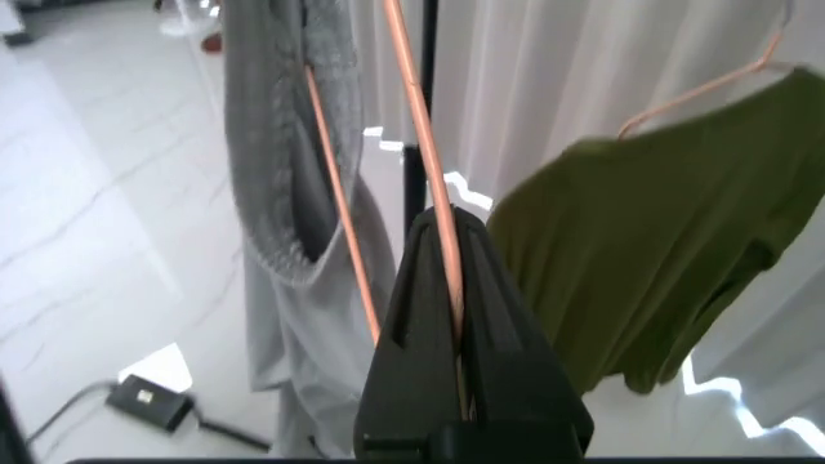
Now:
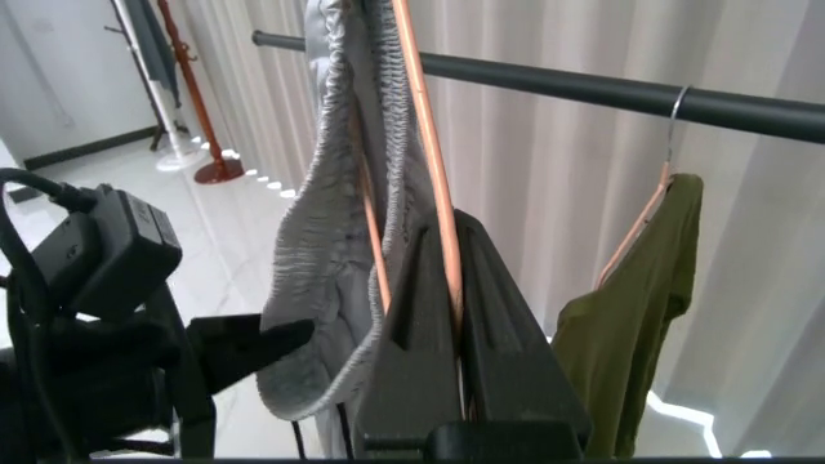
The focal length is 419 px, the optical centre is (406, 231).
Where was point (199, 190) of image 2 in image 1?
[206, 61]
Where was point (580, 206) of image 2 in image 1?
[614, 119]
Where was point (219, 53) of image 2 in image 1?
out of view
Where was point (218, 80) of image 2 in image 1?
out of view
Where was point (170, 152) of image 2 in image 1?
[176, 14]
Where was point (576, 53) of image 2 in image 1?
out of view
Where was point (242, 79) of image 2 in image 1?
out of view
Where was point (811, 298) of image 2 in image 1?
out of view
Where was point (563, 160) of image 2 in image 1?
[608, 64]
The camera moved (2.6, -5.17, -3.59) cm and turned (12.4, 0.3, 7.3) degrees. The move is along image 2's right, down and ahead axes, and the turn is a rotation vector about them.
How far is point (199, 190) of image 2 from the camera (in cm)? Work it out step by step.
Same point in image 1: (206, 61)
Lens distortion: small
Without the rotation = (206, 61) rotated by (-12.4, -0.3, -7.3) degrees = (201, 184)
Parallax in y = 184 − 190 = -6 px, too small to triangulate
Depth by eye ≈ 288.8 cm
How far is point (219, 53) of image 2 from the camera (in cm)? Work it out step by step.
Same point in image 1: out of view, so can't triangulate
Depth by eye ≈ 241.2 cm
